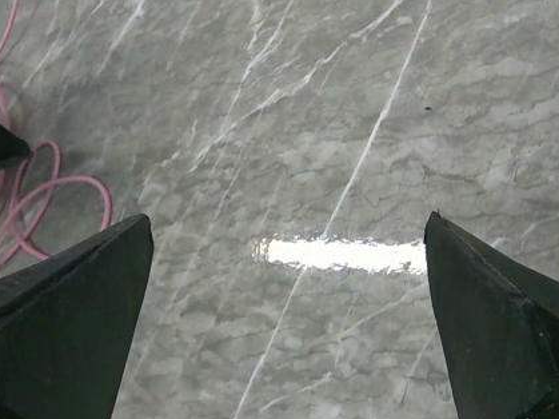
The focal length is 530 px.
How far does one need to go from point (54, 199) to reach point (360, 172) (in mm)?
266

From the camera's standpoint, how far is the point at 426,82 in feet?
0.890

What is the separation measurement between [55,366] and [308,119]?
9.10 inches

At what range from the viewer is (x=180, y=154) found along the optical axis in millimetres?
359

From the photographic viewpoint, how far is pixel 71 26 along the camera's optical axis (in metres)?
0.475

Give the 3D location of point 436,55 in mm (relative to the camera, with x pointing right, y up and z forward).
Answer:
(84, 82, 271)

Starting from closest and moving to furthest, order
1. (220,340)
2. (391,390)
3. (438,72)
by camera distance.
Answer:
(391,390), (438,72), (220,340)

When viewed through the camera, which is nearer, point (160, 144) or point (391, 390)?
point (391, 390)

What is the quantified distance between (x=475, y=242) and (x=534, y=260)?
0.123 metres

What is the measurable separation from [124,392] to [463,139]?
0.827 ft

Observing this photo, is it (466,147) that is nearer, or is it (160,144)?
(466,147)

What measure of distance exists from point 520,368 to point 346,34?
10.10 inches

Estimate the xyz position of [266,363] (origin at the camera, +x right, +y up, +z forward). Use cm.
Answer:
(-0.7, -8.2, 28.8)

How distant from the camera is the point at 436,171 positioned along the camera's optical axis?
0.846ft

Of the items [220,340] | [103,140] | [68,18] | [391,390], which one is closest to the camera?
[391,390]

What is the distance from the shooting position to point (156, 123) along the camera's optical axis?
0.379m

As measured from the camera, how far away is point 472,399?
4.34 inches

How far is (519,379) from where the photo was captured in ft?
0.279

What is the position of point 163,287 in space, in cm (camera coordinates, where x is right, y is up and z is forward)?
(-7.3, -4.9, 34.0)

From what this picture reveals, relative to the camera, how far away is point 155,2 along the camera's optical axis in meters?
0.415

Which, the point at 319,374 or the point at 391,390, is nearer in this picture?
the point at 391,390

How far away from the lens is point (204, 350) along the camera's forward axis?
0.312 metres

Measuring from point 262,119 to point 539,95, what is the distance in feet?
0.525
